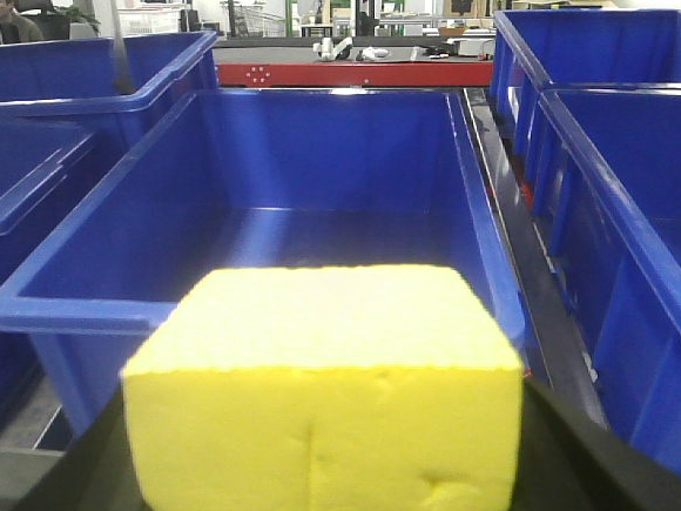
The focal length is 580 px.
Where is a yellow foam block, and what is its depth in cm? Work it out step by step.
Pixel: (328, 411)
Endpoints: (125, 414), (520, 414)
Size in the image = 520 − 125 = 395 px
Real size ≈ 5.2 cm
Depth = focal length × real size ÷ size in the image = 580 × 5.2 ÷ 395 = 7.6 cm
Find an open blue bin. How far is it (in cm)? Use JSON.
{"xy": [82, 308], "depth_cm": 39.8}
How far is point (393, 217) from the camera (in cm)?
80.7
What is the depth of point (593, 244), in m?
0.565
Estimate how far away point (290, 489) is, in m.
0.081
